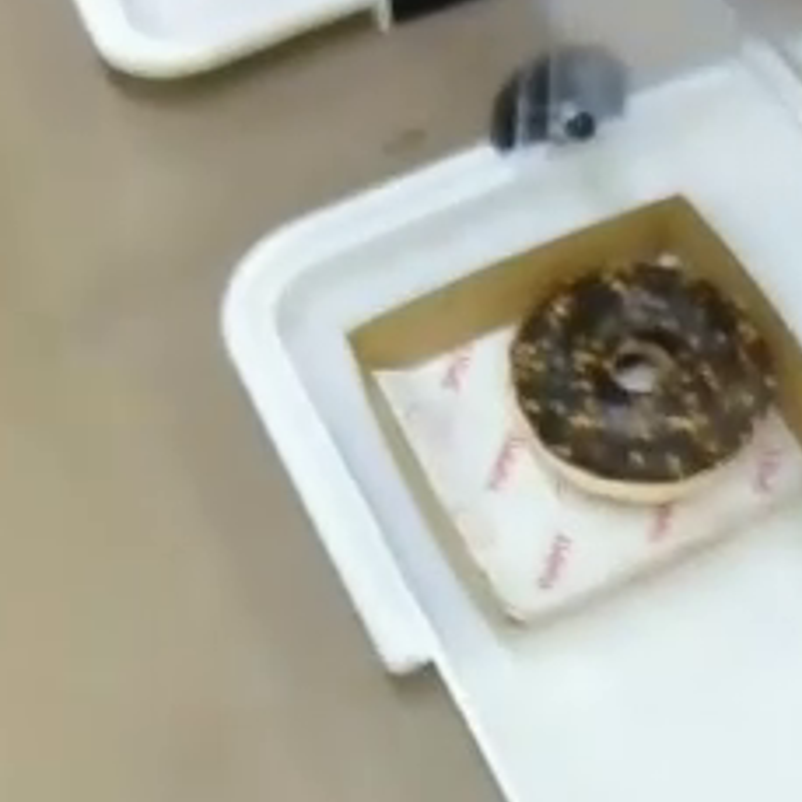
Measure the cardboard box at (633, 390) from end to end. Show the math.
Real size ≈ 14.6 cm
Opposite edges: (419, 491), (784, 320)
Apparent size = √((784 - 419)² + (491 - 320)²) = 403 px
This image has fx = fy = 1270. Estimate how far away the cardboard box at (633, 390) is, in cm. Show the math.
Depth = focal length × real size / apparent size = 1270 × 14.6 / 403 = 46.0 cm
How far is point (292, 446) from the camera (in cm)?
43.6
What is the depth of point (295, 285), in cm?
46.5
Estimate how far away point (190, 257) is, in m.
0.50
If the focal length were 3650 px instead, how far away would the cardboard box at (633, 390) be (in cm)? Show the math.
Depth = focal length × real size / apparent size = 3650 × 14.6 / 403 = 132.2 cm
